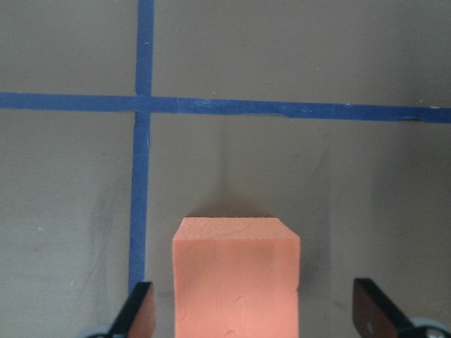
Question: How far are the pincers' tips from the orange block at column 237, row 264?
1. 8.7 inches
2. 0.9 inches
3. 4.0 inches
4. 1.9 inches
Answer: 2

